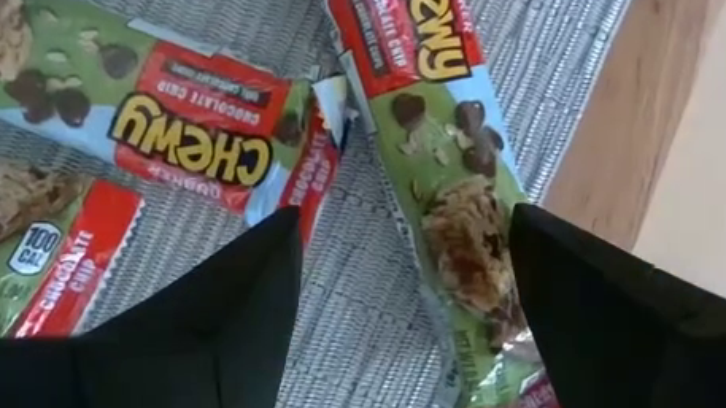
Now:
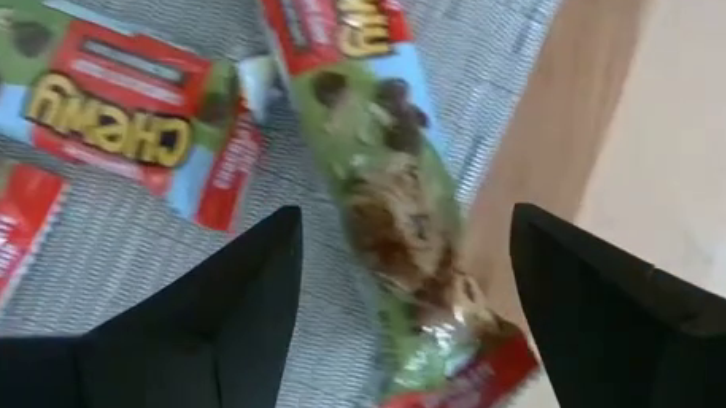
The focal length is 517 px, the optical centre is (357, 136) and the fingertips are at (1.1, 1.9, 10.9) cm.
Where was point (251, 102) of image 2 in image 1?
[328, 122]
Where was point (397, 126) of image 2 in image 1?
[473, 147]
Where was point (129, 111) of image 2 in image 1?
[211, 131]
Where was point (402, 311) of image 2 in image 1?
[480, 330]
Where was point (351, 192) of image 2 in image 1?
[430, 214]
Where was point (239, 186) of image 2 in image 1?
[310, 204]
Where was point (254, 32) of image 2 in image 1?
[322, 50]
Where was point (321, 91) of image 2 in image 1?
[399, 113]
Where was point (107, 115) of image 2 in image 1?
[190, 135]
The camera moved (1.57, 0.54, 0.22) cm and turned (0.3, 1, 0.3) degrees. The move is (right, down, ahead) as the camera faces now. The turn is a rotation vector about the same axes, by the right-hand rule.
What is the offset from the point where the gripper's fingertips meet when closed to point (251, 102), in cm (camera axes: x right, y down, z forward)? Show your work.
In image 1: (328, 122)
Lens distortion: small
With the camera's turn undone = (328, 122) rotated by (-0.3, -1, -0.3) degrees = (319, 125)
Disparity in x = 319 − 251 = 68 px
Pixels from centre = 319 − 357 = -38 px
Depth = (focal length × move right − pixels from centre × move ahead) / disparity = (517 × 1.57 − (-38) × 0.22) / 68 = (811.69 − (-8.36)) / 68 = 820.05 / 68 = 12.1 cm
Right of the camera = (x − centre x) × depth / focal length = (251 − 357) × 12.1 / 517 = -2.5 cm
Down from the camera = (y − centre y) × depth / focal length = (102 − 136) × 12.1 / 517 = -0.8 cm
From the fingertips = (right, down, depth) − fingertips = (-2.5, -0.8, 12.1) − (1.1, 1.9, 10.9) = (-3.6, -2.7, 1.2) cm
Is that point where the fingertips would close? no
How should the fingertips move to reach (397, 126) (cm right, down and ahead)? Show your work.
In image 1: (473, 147)
Lens distortion: small
With the camera's turn undone = (473, 147) rotated by (-0.3, -1, -0.3) degrees = (464, 149)
Disparity in x = 464 − 397 = 67 px
Pixels from centre = 464 − 357 = 107 px
Depth = (focal length × move right − pixels from centre × move ahead) / disparity = (517 × 1.57 − 107 × 0.22) / 67 = (811.69 − 23.54) / 67 = 788.15 / 67 = 11.8 cm
Right of the camera = (x − centre x) × depth / focal length = (397 − 357) × 11.8 / 517 = 0.9 cm
Down from the camera = (y − centre y) × depth / focal length = (126 − 136) × 11.8 / 517 = -0.2 cm
From the fingertips = (right, down, depth) − fingertips = (0.9, -0.2, 11.8) − (1.1, 1.9, 10.9) = (-0.2, -2.1, 0.9) cm
Is that point where the fingertips would close? no
